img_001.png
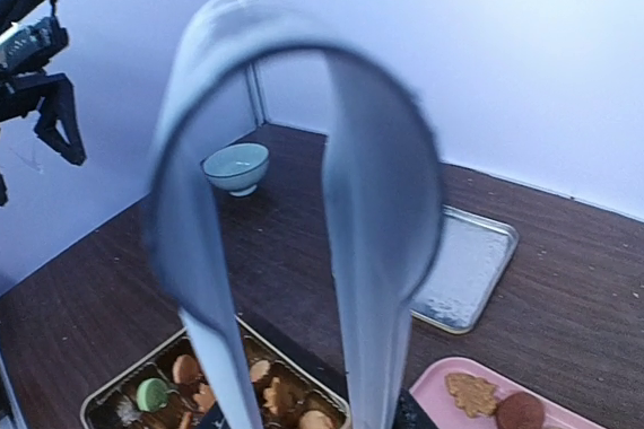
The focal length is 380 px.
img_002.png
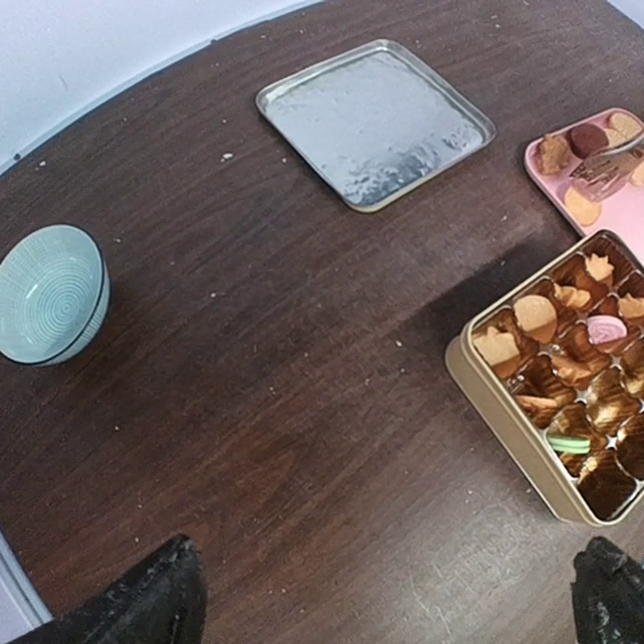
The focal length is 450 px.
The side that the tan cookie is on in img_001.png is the right.
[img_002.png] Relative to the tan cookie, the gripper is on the left.
